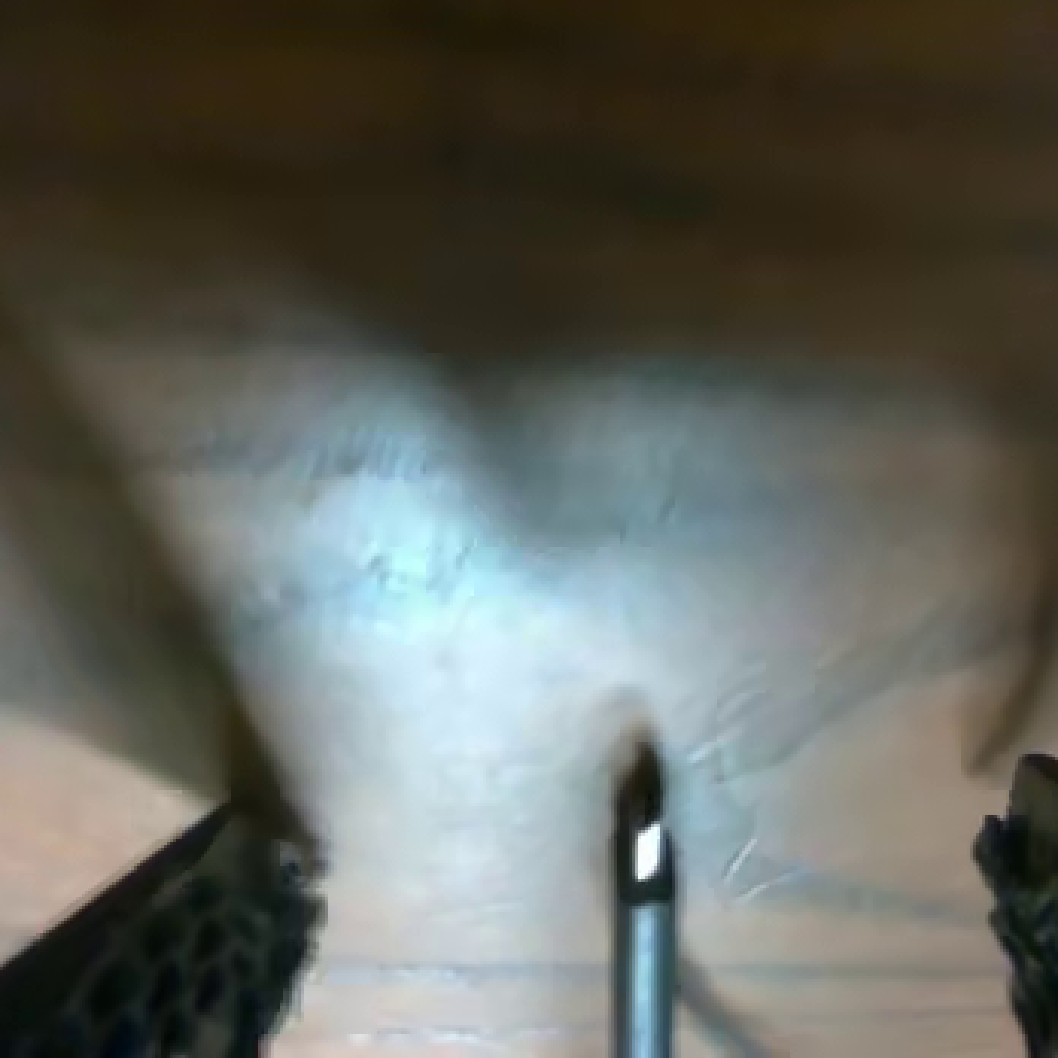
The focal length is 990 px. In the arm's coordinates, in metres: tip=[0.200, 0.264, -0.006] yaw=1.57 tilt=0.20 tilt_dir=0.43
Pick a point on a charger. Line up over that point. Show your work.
Charger: pixel (643, 889)
Spot straight below the gripper: (603, 797)
Gap right in the image ~ 0.004 m
Gap up in the image ~ -0.014 m
Image right, in the arm's axes = (cos(yaw), sin(yaw)) = (cos(1.57), sin(1.57)) = (0.001, 1.000)
Image up, in the arm's axes = (-sin(yaw), cos(yaw)) = (-1.000, 0.001)
Move = gap right * image right + gap up * image up = 0.004 * (0.001, 1.000) + (-0.014) * (-1.000, 0.001) = (0.014, 0.004) m
Target = tip + move = (0.200, 0.264) + (0.014, 0.004) = (0.214, 0.268) m
Distance to move = sqrt(0.014**2 + 0.004**2) = 0.015 m
Lined up before the move (within 0.02 m)? 0.015 < 0.02, so yes
